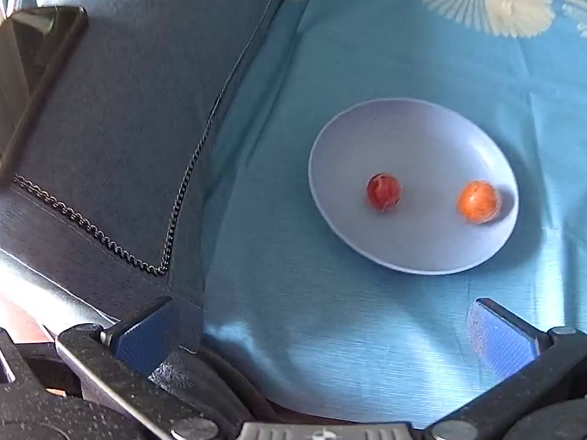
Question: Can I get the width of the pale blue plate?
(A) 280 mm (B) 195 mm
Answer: B

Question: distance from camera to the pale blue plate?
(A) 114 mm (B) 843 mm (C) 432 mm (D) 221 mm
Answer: C

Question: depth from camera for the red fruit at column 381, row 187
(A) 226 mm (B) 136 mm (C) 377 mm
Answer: C

